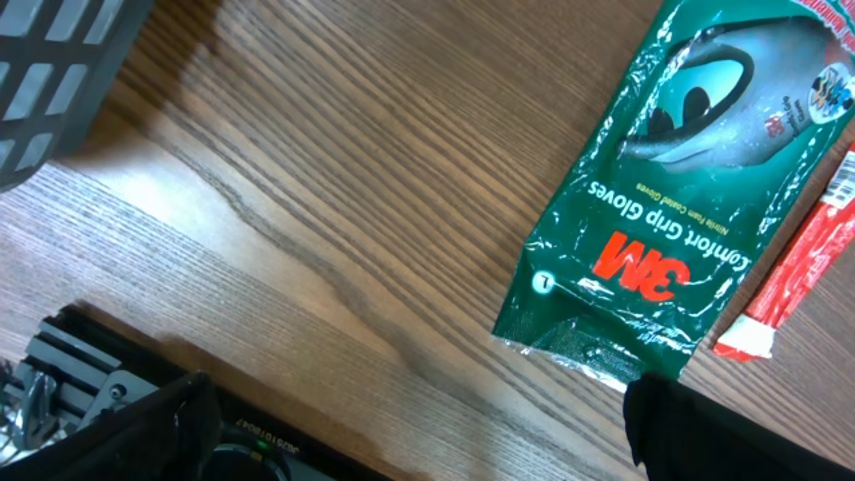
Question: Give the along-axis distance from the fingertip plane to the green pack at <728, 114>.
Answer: 17.2 centimetres

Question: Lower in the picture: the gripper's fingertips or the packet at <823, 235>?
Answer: The gripper's fingertips

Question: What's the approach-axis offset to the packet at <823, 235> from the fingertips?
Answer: 17.3 centimetres

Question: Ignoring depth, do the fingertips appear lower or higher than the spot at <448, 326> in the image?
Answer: Lower

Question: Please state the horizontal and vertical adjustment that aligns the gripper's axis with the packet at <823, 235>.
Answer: Right by 24.8 centimetres and down by 4.2 centimetres

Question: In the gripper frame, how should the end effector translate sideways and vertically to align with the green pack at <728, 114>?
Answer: Right by 16.5 centimetres and up by 3.2 centimetres

